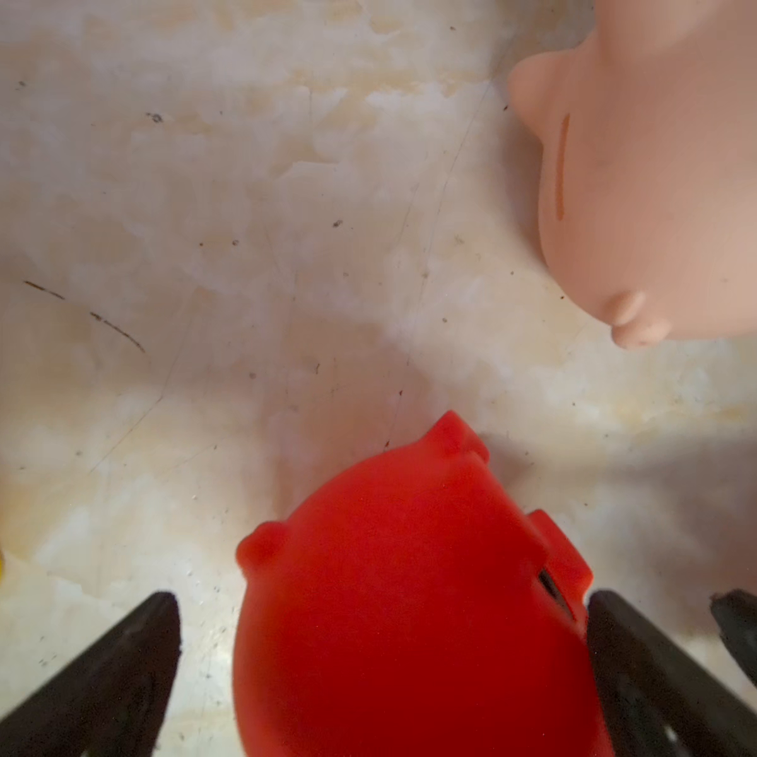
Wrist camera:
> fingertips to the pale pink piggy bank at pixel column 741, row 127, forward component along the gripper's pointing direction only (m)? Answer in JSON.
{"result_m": 0.056}
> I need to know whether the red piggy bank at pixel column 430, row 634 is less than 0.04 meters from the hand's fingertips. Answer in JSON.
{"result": true}
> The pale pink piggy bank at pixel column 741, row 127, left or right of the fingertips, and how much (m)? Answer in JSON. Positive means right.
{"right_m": 0.089}
